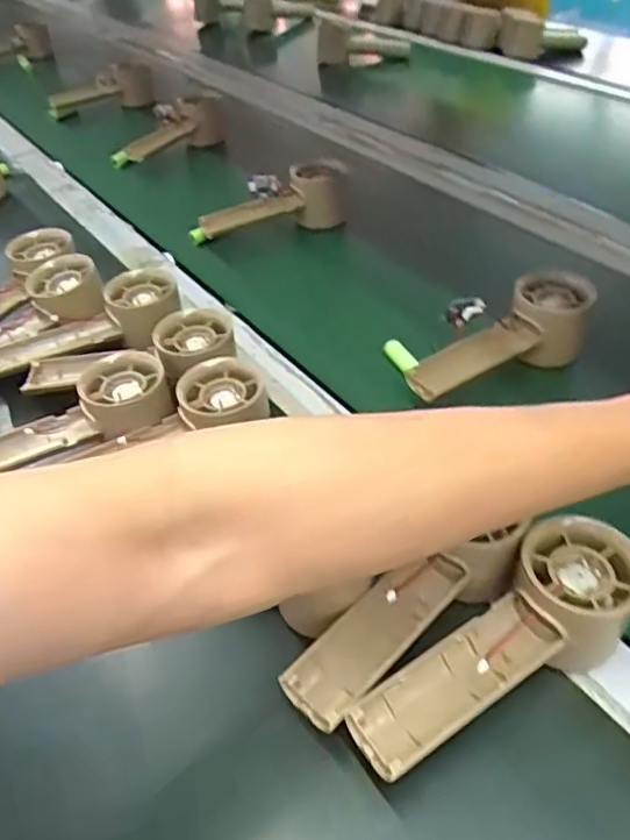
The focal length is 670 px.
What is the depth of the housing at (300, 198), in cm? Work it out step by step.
Edges: (198, 219), (345, 206)
Real size ≈ 15.3 cm
Apparent size = sqrt((345 - 198)^2 + (219 - 206)^2) = 148 px
Distance = focal length * real size / apparent size = 670 * 15.3 / 148 = 69.3 cm
